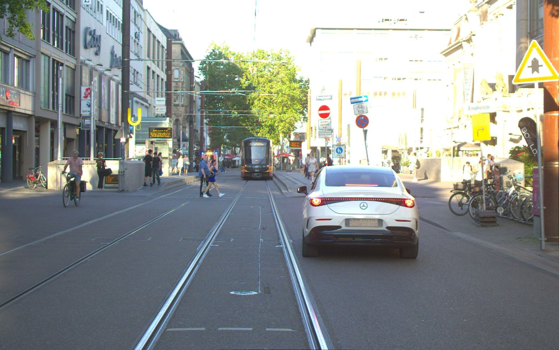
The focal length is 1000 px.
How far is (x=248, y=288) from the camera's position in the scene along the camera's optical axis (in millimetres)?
12068

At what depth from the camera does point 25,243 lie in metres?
18.0

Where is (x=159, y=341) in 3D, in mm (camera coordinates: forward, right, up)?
(8495, -1002, -1440)

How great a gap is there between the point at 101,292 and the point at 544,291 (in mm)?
5343

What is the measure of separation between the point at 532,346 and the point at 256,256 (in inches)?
311

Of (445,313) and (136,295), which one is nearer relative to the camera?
(445,313)

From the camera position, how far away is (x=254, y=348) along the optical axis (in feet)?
27.0

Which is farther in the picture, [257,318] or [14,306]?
[14,306]

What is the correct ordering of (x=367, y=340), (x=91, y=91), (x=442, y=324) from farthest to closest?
(x=91, y=91)
(x=442, y=324)
(x=367, y=340)

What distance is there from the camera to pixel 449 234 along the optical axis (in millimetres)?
21619

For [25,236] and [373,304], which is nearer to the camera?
[373,304]

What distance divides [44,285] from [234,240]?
23.4ft

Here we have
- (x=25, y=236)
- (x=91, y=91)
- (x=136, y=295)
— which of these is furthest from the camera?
(x=91, y=91)

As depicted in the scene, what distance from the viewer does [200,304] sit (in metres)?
10.6

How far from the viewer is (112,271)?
13725mm

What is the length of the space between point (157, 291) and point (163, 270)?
2.13m

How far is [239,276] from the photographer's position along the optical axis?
43.3ft

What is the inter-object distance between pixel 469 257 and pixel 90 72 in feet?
200

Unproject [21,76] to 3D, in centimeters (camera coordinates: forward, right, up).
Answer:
(5458, -1398, 516)

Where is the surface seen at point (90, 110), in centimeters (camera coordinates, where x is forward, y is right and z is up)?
(7311, -1372, 445)

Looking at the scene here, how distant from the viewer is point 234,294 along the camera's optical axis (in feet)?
37.5

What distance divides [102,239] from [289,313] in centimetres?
981

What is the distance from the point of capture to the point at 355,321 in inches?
382
